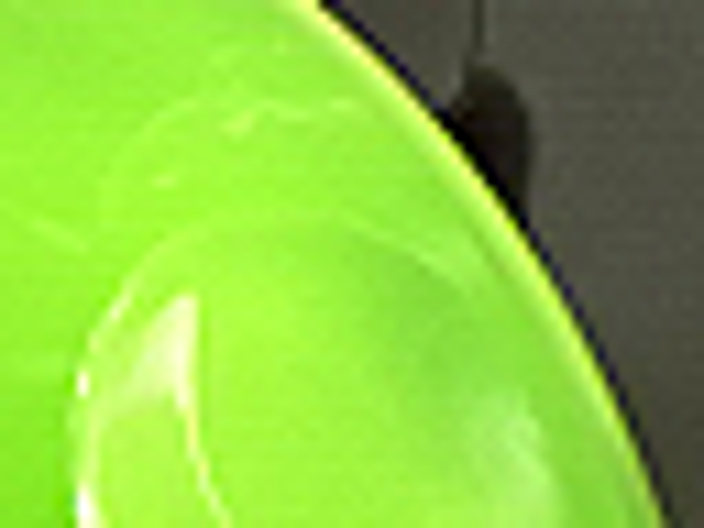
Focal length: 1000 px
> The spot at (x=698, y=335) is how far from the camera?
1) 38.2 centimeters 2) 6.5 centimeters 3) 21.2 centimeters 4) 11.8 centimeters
1
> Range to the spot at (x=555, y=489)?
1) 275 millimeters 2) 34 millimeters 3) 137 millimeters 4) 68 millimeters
3
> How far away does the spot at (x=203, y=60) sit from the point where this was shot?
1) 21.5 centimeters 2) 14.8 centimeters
2
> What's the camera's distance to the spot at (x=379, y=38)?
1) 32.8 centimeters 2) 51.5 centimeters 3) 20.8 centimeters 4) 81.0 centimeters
2
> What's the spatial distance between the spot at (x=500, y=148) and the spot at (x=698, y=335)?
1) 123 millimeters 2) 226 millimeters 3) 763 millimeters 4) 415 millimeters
1
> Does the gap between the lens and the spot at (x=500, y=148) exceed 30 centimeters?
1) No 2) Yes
2
